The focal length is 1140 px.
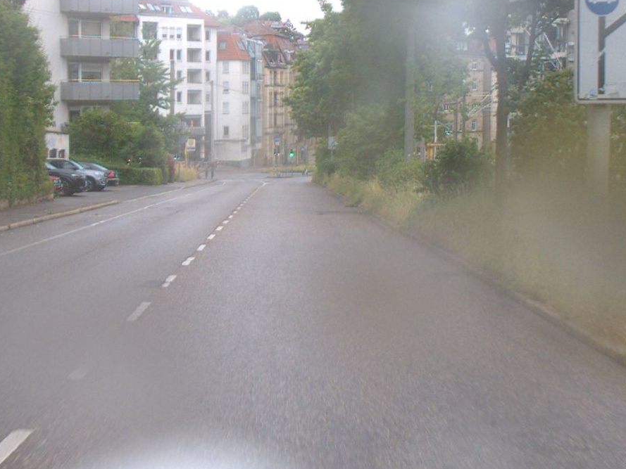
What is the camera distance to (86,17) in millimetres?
77264

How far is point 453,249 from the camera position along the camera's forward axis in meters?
19.3

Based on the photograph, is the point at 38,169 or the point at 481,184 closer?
the point at 481,184

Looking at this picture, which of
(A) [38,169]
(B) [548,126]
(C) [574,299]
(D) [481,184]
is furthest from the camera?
(A) [38,169]

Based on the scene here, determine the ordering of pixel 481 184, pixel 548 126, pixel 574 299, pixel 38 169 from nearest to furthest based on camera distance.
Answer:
pixel 574 299
pixel 548 126
pixel 481 184
pixel 38 169

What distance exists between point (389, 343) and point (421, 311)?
2412mm

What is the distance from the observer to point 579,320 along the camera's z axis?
422 inches

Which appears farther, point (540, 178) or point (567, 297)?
point (540, 178)

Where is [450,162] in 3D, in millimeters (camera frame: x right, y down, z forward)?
(2966, -1496, 24479)

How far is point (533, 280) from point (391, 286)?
6.49ft

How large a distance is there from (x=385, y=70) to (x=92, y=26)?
142ft

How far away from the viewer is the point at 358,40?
37877mm

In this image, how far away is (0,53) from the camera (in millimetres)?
32860

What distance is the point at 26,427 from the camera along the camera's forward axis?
6.61 m

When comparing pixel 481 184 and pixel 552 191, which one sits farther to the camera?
pixel 481 184

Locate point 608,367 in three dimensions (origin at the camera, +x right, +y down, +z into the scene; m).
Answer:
(2.30, 0.99, 8.93)

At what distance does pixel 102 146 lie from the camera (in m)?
74.6

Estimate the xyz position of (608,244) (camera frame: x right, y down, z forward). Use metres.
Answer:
(3.19, 0.10, 12.32)

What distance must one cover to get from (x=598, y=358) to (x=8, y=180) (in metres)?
27.2

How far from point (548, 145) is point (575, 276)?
2.66 metres

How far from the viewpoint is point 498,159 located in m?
19.9

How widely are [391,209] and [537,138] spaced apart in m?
16.7

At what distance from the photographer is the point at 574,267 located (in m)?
12.3
